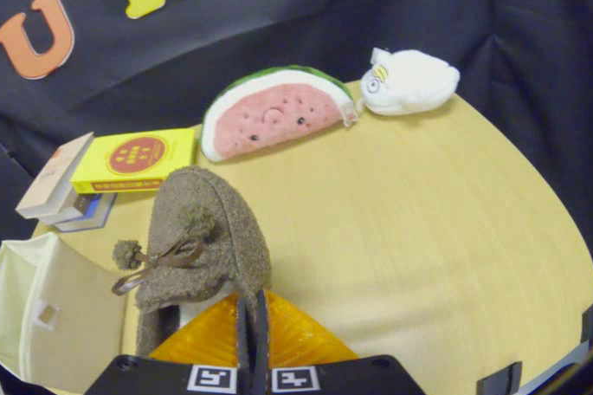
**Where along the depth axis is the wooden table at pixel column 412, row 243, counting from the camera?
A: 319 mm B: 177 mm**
A

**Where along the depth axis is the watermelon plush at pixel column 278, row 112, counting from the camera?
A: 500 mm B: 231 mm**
A

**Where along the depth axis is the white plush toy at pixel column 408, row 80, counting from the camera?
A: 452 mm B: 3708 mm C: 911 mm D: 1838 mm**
A

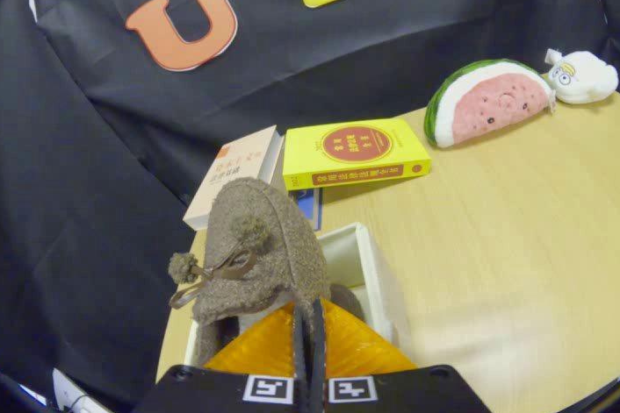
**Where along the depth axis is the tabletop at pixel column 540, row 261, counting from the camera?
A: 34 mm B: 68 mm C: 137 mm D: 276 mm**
D

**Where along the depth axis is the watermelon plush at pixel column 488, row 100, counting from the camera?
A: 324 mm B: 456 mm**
B

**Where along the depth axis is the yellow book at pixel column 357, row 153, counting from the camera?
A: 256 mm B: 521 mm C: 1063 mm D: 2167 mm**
B

